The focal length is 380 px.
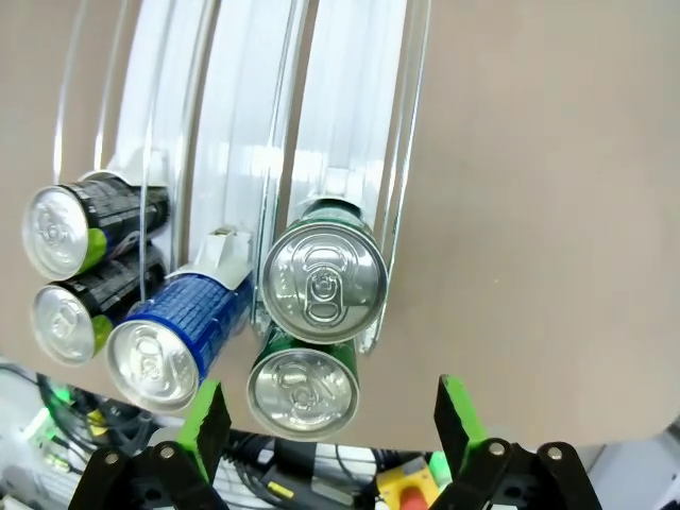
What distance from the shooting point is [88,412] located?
0.492m

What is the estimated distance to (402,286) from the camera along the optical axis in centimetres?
30.3

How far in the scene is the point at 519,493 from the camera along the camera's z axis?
91mm

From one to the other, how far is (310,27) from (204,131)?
4.36 inches

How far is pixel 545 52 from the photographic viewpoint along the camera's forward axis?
0.252 metres

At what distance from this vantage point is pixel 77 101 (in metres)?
0.262

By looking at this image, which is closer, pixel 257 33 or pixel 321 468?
pixel 257 33

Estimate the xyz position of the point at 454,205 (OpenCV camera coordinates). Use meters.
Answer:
(0.087, -0.046, 0.287)

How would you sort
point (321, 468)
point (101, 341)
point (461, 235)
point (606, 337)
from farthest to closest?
point (321, 468) > point (606, 337) > point (461, 235) > point (101, 341)

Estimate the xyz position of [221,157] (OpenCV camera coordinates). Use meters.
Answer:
(-0.088, -0.079, 0.270)

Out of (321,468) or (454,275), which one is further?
(321,468)

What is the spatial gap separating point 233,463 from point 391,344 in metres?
0.335

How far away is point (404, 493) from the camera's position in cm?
45.5

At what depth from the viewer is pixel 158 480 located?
87mm

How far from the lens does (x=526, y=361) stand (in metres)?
0.323

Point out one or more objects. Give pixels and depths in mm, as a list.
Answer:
- green cans (324, 277): 153 mm
- rack (351, 96): 260 mm

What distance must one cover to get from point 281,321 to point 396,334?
0.577ft

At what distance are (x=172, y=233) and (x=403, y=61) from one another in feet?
0.716
